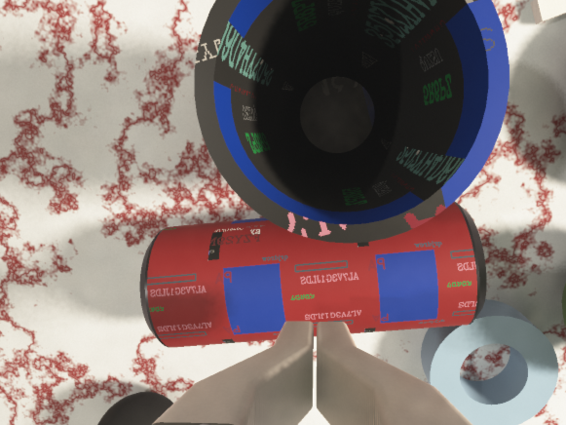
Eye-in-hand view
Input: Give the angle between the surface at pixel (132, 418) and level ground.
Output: Roughly 63°
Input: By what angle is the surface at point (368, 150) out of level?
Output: Roughly 75°
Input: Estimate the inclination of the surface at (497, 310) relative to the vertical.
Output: Roughly 0°
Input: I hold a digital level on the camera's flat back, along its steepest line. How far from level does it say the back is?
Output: Roughly 12°
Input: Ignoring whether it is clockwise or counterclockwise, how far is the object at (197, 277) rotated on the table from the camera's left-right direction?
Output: Roughly 7°
